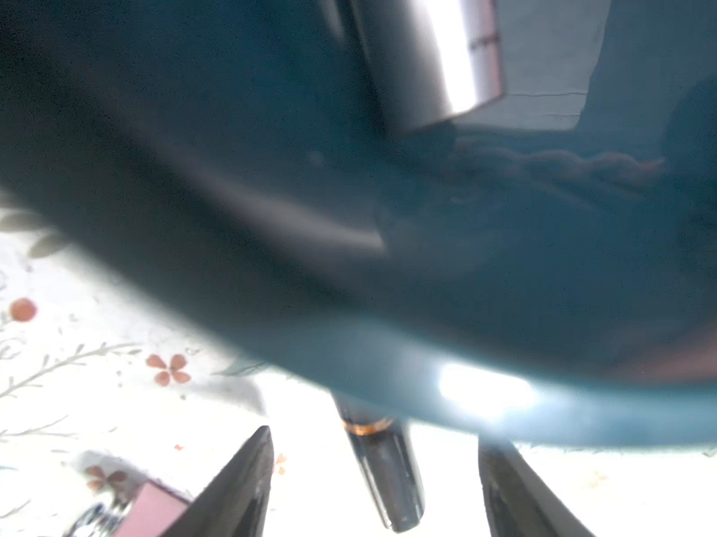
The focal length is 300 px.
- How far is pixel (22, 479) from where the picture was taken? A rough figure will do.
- about 11 cm
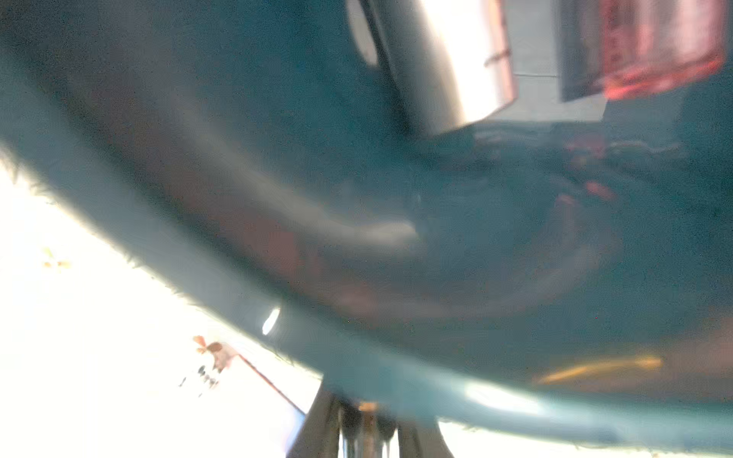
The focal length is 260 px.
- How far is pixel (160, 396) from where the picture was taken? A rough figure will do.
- about 12 cm
